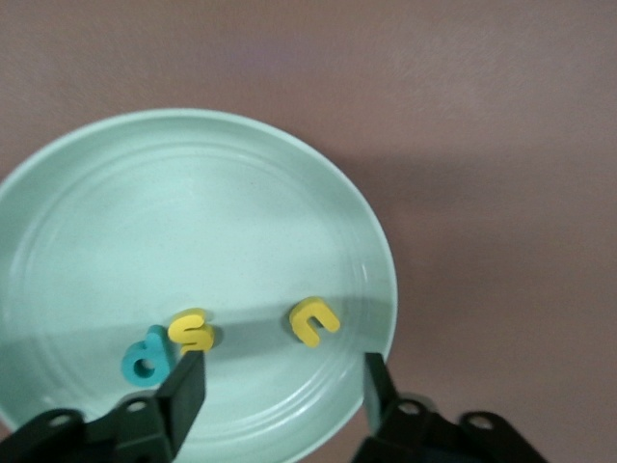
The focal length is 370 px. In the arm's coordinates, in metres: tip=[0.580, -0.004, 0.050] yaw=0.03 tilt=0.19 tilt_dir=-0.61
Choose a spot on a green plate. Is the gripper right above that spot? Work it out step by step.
Green plate: at (145, 212)
Where the gripper would land: (277, 322)
Offset right in the image: about -0.062 m
Offset up in the image: about 0.065 m
Image right, in the arm's axes = (cos(yaw), sin(yaw)) = (cos(0.03), sin(0.03)) = (1.000, 0.030)
Image up, in the arm's axes = (-sin(yaw), cos(yaw)) = (-0.030, 1.000)
Move = offset right * image right + offset up * image up = -0.062 * (1.000, 0.030) + 0.065 * (-0.030, 1.000) = (-0.064, 0.063) m
Target = tip + move = (0.580, -0.004) + (-0.064, 0.063) = (0.516, 0.059) m
Distance to move = sqrt((-0.064)^2 + 0.063^2) = 0.090 m
Lined up (within 0.02 m)? 0.090 >= 0.02, so no
